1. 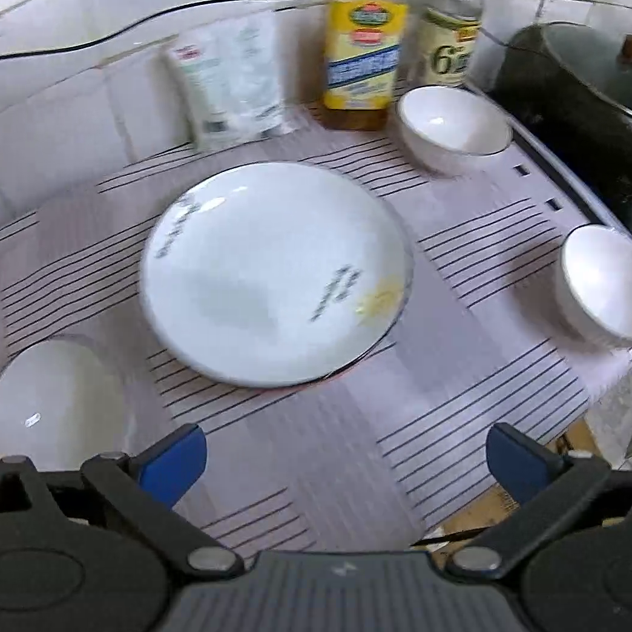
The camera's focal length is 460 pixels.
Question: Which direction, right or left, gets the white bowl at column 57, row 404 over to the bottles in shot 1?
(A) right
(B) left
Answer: (A)

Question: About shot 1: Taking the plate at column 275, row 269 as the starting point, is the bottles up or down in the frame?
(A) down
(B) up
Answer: (B)

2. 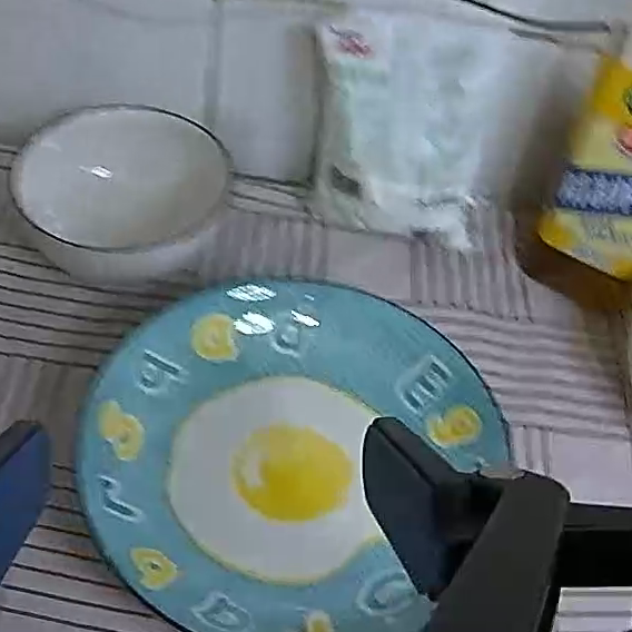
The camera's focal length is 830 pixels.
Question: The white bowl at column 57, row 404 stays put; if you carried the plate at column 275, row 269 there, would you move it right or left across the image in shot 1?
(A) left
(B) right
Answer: (A)

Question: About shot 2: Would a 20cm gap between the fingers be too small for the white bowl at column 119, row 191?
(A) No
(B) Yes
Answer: (A)

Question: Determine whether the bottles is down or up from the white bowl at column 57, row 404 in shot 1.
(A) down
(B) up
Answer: (B)

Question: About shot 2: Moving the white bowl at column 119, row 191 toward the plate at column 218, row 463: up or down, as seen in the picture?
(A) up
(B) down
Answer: (B)

